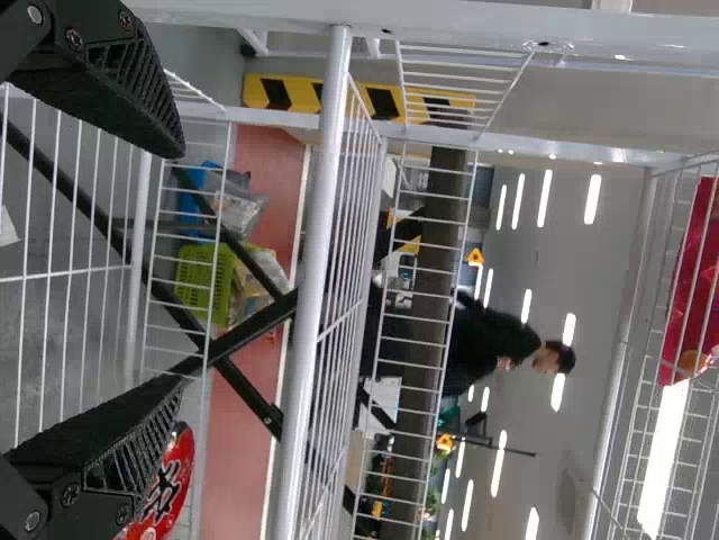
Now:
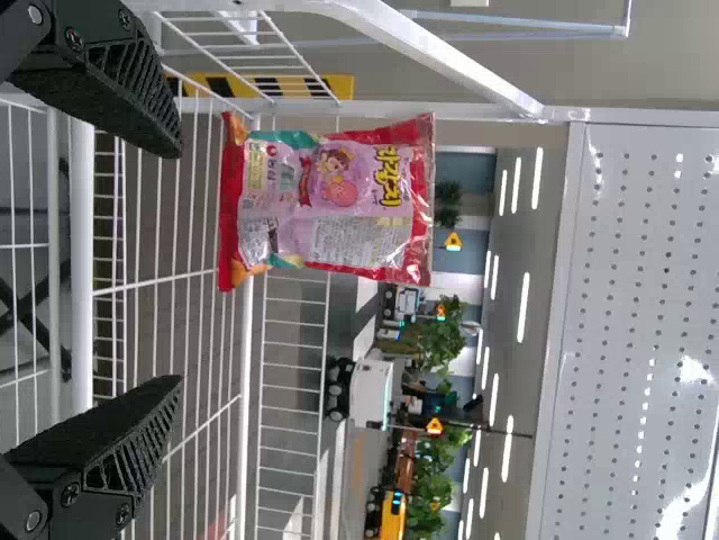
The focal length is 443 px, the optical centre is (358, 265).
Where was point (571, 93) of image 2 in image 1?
[570, 116]
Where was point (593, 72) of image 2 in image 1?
[594, 96]
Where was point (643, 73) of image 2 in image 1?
[642, 100]
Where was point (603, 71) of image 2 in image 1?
[604, 96]
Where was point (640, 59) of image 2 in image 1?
[641, 86]
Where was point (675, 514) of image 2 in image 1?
out of view
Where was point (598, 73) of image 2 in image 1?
[598, 98]
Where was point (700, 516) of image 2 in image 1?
out of view
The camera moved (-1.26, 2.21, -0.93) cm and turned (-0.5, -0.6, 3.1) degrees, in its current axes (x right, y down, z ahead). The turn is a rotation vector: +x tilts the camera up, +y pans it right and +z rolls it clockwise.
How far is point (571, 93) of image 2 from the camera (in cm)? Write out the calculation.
In image 1: (570, 116)
Lens distortion: small
Corrected for the turn = (570, 116) rotated by (0.5, 0.6, -3.1) degrees = (568, 99)
Shift in y = 99 - 93 = 6 px, too small to triangulate
Depth by eye ~ 134.5 cm
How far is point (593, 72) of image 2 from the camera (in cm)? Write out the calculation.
In image 1: (594, 96)
Lens distortion: small
Corrected for the turn = (594, 96) rotated by (0.5, 0.6, -3.1) degrees = (591, 78)
Shift in y = 78 - 72 = 6 px, too small to triangulate
Depth by eye ~ 131.8 cm
